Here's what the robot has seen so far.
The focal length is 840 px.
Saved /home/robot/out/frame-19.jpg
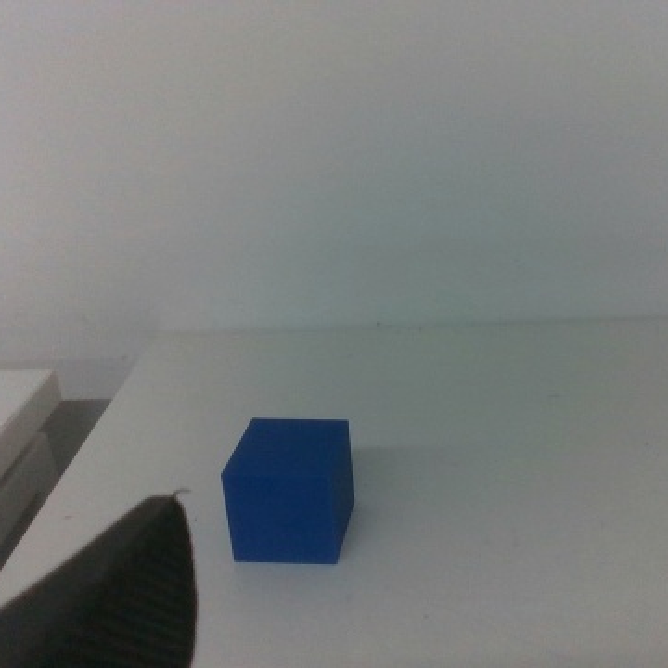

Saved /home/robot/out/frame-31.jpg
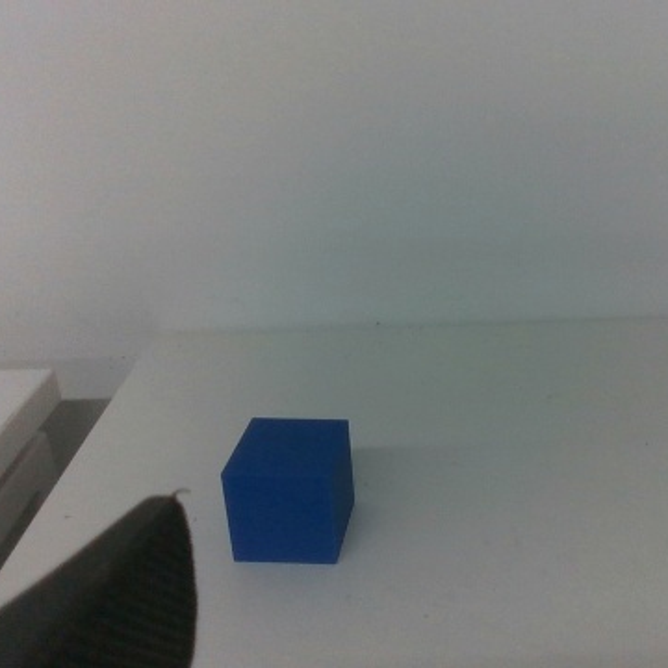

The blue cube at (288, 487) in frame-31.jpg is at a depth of 38.4 cm.
